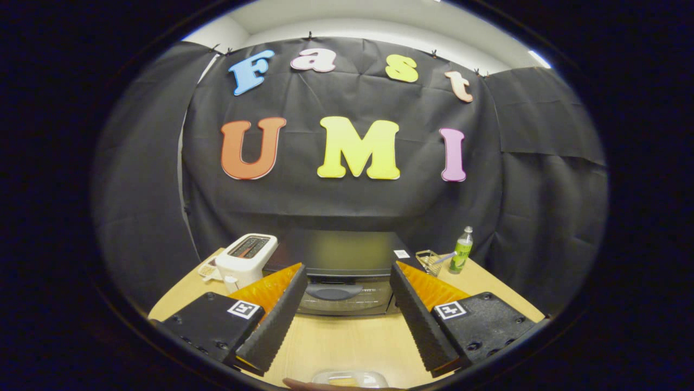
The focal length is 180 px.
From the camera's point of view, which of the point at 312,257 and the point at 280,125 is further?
the point at 280,125

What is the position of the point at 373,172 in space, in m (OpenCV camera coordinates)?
(0.091, -0.140, 0.706)

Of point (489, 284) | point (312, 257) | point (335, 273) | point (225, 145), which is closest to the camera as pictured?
point (335, 273)

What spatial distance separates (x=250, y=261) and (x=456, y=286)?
1.980 feet

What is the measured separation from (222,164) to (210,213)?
25.9 centimetres

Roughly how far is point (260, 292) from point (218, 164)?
0.788m

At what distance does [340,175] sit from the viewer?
69.2cm

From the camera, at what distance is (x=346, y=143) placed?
2.302 feet

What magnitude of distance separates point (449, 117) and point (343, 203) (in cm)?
75.2

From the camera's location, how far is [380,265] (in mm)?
320

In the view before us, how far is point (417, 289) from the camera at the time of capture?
9.7 cm

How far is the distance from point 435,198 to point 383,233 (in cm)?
39.3

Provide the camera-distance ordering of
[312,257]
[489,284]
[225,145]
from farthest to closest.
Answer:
[225,145], [489,284], [312,257]

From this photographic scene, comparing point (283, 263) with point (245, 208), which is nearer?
point (283, 263)

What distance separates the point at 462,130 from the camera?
0.722m

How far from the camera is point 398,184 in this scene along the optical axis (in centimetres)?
71.2

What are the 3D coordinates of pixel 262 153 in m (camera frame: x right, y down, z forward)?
(-0.369, -0.231, 0.645)

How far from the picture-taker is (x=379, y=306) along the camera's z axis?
326 millimetres

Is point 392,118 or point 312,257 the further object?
point 392,118

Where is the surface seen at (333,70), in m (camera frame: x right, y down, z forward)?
(-0.089, -0.771, 0.654)

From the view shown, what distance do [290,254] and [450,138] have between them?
0.861 meters

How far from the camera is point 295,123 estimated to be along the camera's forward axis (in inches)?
26.30

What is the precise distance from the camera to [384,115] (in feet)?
2.353
